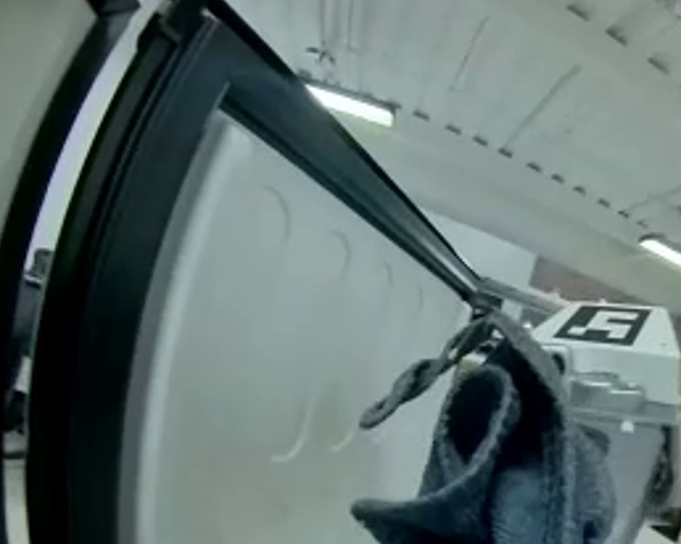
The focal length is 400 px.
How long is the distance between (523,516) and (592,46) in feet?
7.496

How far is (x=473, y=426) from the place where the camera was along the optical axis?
0.093m

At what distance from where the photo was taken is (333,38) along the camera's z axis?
2.697m

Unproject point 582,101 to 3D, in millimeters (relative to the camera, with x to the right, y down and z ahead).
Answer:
(1379, -1160, 2181)

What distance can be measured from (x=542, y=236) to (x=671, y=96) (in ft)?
6.236

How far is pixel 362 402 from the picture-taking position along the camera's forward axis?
0.330 metres

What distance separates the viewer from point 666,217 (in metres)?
2.690

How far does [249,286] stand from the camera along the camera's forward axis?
22.3cm

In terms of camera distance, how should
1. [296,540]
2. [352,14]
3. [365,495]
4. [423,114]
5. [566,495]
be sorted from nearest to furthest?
[566,495]
[296,540]
[365,495]
[352,14]
[423,114]

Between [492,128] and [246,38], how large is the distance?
3.174 metres

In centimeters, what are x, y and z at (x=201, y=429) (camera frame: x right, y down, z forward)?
(-7.4, 7.5, 20.5)

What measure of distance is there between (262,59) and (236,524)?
0.243 m

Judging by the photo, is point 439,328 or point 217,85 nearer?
point 217,85

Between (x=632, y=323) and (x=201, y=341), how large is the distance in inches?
9.05

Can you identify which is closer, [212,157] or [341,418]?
[212,157]

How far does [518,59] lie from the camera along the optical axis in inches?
85.50

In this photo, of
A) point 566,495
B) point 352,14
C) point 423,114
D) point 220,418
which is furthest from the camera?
point 423,114

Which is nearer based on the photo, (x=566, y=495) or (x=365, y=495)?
(x=566, y=495)

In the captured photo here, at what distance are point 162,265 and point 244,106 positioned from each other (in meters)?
0.075

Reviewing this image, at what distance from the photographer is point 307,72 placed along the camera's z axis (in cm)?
328.9

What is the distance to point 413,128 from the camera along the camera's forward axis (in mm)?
3277

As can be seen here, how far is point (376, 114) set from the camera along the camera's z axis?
2643 mm

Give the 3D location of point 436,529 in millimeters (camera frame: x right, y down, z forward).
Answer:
(19, 62, 83)
